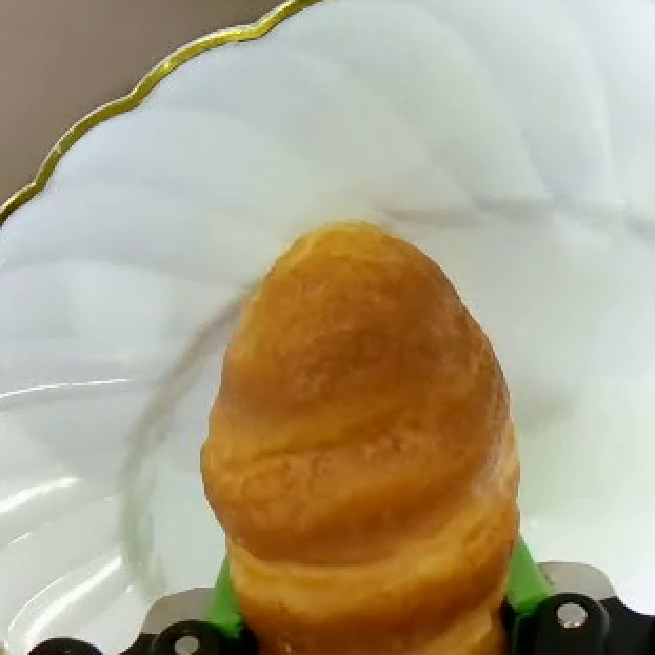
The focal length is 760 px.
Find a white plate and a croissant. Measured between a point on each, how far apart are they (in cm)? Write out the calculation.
White plate: pixel (649, 226), depth ~ 11.1 cm
Croissant: pixel (365, 479), depth ~ 9.5 cm
Offset in the image plane ~ 5.8 cm
Depth offset = 11.1 - 9.5 = 1.6 cm
Total distance = sqrt(offset in the image plane**2 + depth offset**2) = sqrt(5.8**2 + 1.6**2) = 6.0 cm
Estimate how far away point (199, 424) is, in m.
0.130
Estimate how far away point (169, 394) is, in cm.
12.6
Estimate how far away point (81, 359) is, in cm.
12.0
